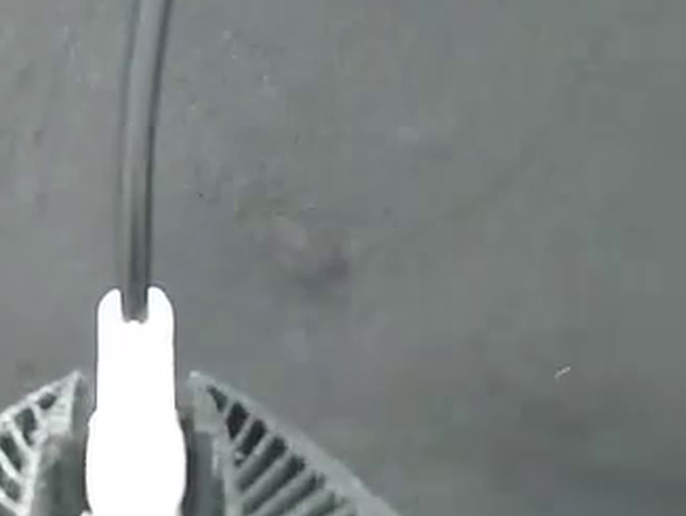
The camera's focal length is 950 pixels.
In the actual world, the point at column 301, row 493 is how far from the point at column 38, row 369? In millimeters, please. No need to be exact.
144 mm

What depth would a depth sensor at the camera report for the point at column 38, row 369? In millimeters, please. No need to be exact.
232 mm

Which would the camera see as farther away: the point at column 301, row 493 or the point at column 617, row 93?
the point at column 617, row 93

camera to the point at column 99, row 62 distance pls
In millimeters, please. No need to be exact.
266 mm

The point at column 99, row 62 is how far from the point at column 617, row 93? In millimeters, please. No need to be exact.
139 mm

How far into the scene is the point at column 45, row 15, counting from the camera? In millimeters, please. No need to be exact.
272 mm

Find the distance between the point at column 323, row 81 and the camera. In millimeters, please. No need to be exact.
262 mm

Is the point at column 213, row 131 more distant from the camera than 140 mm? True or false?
true

